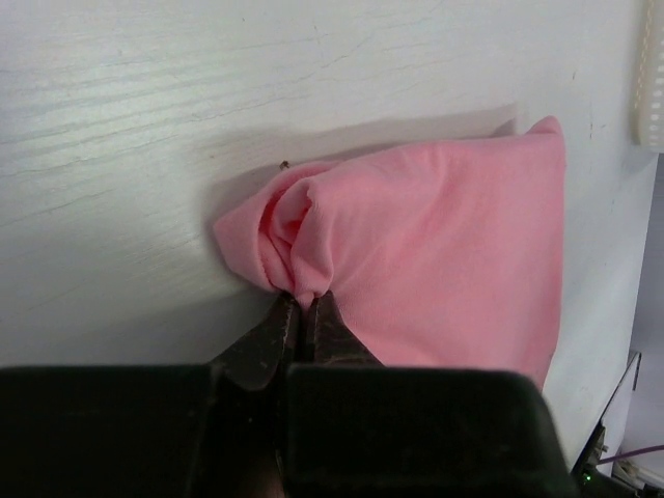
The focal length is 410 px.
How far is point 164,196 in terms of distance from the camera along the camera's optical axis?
113mm

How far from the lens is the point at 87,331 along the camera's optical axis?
10.7 centimetres

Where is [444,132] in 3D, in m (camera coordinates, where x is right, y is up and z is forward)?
(0.058, 0.058, 0.194)

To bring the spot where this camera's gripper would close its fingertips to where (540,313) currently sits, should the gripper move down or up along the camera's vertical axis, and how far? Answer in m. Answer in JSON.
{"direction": "down", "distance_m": 0.022}

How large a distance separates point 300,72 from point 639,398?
944 millimetres

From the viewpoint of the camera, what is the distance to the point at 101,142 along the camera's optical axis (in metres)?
0.100

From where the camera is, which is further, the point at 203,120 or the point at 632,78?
the point at 632,78

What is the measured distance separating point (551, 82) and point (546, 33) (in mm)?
31

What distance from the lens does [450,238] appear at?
7.07 inches

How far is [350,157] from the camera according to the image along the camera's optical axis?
0.157m

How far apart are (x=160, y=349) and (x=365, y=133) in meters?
0.107

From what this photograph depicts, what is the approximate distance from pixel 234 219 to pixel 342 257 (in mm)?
40

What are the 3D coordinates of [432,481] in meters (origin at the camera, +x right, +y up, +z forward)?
(0.008, -0.017, 0.029)

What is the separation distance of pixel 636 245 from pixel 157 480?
638mm

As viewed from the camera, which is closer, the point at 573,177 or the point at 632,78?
the point at 573,177

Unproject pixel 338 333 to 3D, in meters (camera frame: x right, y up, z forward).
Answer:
(0.004, -0.020, 0.100)

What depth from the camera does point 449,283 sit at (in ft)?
0.606

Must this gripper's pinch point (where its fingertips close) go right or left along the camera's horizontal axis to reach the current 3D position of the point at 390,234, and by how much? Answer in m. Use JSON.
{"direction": "right", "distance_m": 0.031}

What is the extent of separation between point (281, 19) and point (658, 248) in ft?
2.397

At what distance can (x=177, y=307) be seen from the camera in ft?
0.402

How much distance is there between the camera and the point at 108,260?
10.7 cm

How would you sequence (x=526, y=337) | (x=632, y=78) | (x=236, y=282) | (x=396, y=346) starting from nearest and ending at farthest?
1. (x=236, y=282)
2. (x=396, y=346)
3. (x=526, y=337)
4. (x=632, y=78)

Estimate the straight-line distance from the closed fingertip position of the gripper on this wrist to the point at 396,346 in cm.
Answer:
4.6

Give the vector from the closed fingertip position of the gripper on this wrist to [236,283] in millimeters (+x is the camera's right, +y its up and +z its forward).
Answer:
(-24, 7, -15)

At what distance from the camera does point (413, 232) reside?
16.4 centimetres

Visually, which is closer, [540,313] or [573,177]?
[540,313]

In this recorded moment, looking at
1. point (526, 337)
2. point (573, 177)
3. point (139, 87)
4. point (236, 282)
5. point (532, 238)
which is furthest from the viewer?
point (573, 177)
